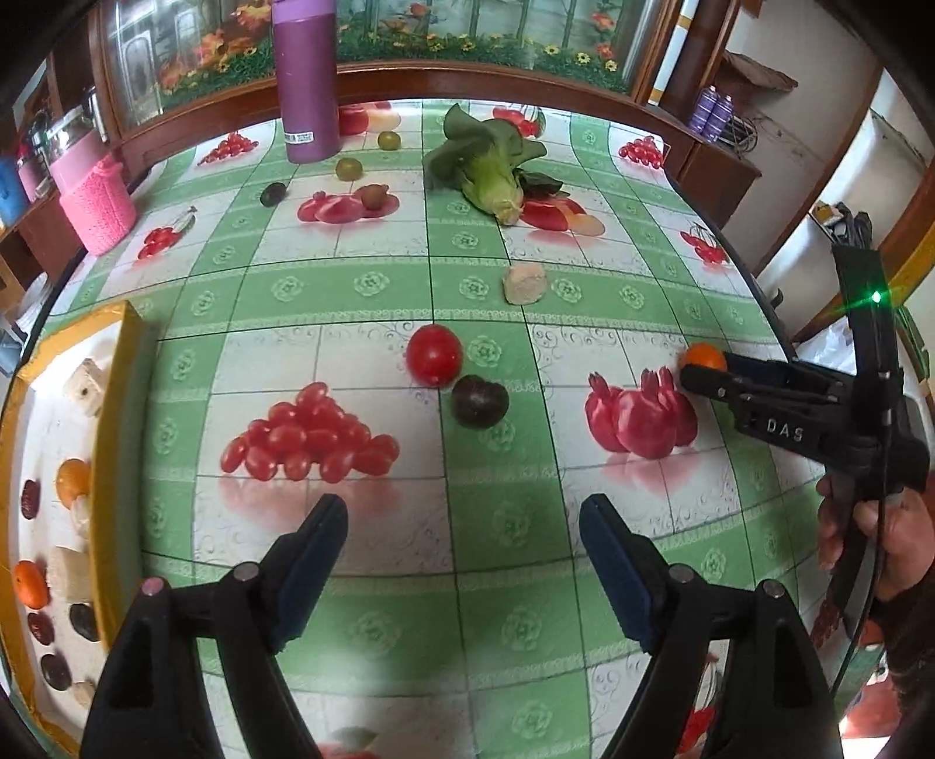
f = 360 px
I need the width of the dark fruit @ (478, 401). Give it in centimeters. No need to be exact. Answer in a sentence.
The physical width of the dark fruit @ (478, 401) comes out to 3 centimeters.
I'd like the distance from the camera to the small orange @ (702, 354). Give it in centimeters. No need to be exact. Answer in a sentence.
The range from the camera to the small orange @ (702, 354) is 20 centimeters.
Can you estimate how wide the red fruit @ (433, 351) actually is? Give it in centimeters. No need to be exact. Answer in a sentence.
The physical width of the red fruit @ (433, 351) comes out to 3 centimeters.
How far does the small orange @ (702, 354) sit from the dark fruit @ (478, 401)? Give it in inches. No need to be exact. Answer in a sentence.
As the crow flies, the dark fruit @ (478, 401) to the small orange @ (702, 354) is 6 inches.
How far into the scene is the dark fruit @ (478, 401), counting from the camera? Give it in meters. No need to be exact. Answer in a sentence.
The camera is separated from the dark fruit @ (478, 401) by 0.17 meters.
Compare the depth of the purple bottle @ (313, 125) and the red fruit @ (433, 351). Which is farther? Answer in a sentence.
Seen from the camera, of the purple bottle @ (313, 125) and the red fruit @ (433, 351) the further one is the purple bottle.
